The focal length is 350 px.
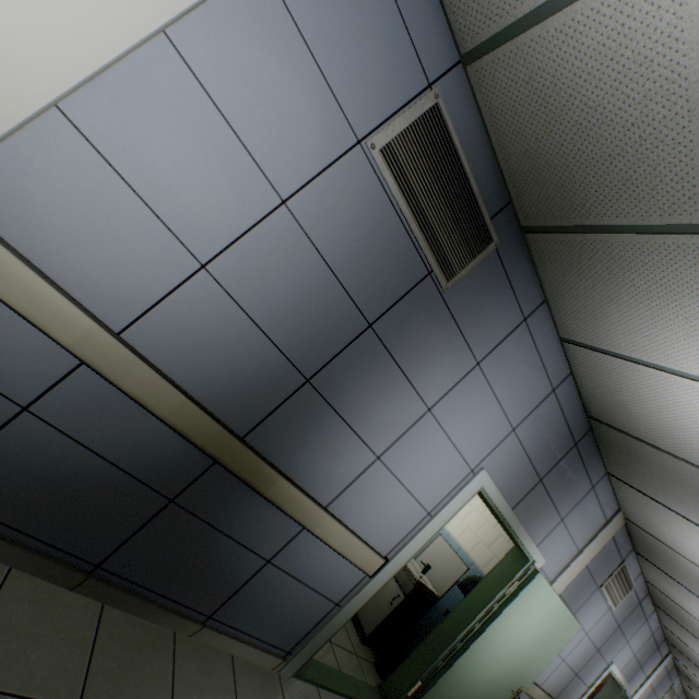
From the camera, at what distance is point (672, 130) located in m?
1.32

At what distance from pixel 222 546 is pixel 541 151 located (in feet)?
9.31

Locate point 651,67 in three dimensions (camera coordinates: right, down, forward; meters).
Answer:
(1.08, -1.01, 1.24)

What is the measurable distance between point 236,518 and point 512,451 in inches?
89.1

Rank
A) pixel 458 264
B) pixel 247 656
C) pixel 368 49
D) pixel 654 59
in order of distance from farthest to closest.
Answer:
1. pixel 247 656
2. pixel 458 264
3. pixel 368 49
4. pixel 654 59

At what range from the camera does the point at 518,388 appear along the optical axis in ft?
9.09

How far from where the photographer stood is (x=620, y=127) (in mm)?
1443

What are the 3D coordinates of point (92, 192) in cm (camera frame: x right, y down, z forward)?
(-102, -62, 139)

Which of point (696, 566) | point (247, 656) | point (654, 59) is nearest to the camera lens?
point (654, 59)

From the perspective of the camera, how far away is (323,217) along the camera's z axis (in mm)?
1773

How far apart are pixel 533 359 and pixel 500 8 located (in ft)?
7.01

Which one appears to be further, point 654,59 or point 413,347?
point 413,347

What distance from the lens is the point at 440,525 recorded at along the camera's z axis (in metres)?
2.85

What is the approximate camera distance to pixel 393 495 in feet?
8.44

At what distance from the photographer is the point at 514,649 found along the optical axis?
149 inches

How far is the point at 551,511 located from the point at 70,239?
14.3 ft

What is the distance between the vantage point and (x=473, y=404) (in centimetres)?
262

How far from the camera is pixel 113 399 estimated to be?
1.64m

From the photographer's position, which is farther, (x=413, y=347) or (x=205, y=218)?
(x=413, y=347)

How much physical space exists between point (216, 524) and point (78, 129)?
6.62ft

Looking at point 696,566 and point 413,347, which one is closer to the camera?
point 413,347

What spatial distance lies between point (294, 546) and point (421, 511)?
1018 mm

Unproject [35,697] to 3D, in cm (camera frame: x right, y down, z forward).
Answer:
(-125, 139, 140)
